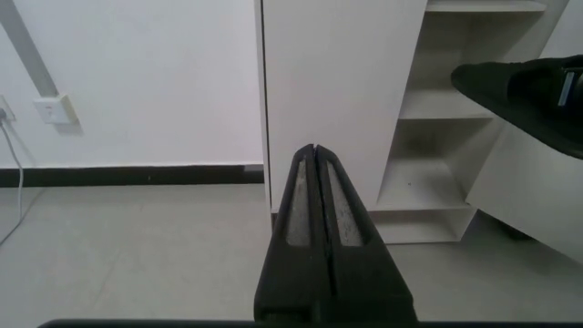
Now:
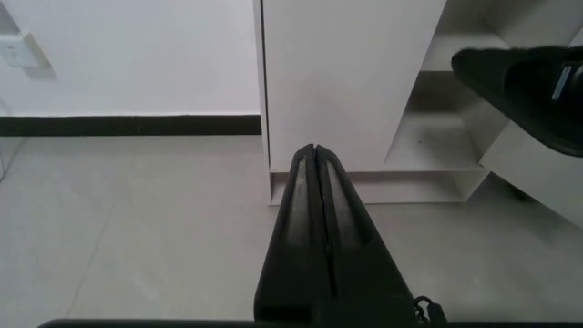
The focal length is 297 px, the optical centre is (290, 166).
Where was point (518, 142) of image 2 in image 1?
[496, 179]
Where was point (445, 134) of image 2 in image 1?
[432, 176]
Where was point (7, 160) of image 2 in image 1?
[25, 208]
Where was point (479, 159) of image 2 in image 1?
[465, 198]
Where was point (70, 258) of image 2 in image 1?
[77, 300]
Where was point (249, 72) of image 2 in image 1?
[252, 126]
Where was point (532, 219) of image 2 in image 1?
[526, 256]
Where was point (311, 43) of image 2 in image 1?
[305, 97]
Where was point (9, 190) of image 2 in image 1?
[24, 236]
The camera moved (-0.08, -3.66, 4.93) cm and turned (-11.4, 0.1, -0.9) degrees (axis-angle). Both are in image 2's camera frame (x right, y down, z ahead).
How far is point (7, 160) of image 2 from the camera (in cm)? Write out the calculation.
In image 1: (25, 208)
Lens distortion: small
Without the rotation = (25, 208) rotated by (11.4, -0.1, 0.9) degrees = (26, 144)
Disparity in x = 26 - 7 = 19 px
Pixels from centre = 26 - 290 = -264 px
Depth = (focal length × move right - pixels from centre × move ahead) / disparity = (297 × (-0.08) - (-264) × 4.93) / 19 = (-23.76 - (-1301.52)) / 19 = 1277.76 / 19 = 67.3 cm
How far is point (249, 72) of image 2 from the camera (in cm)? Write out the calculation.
In image 1: (252, 126)
Lens distortion: small
Without the rotation = (252, 126) rotated by (11.4, -0.1, 0.9) degrees = (251, 63)
Disparity in y = 63 - 72 = -9 px, too small to triangulate
Depth ≈ 63.5 cm
